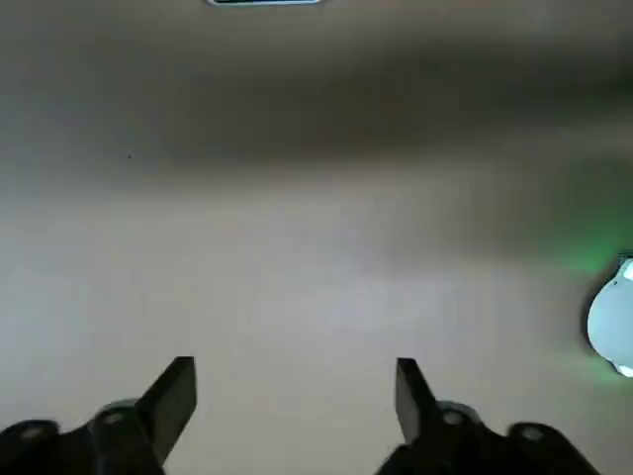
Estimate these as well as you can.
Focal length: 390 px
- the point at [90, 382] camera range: 19.4 in
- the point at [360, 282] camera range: 20.9 in
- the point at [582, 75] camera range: 21.3 in
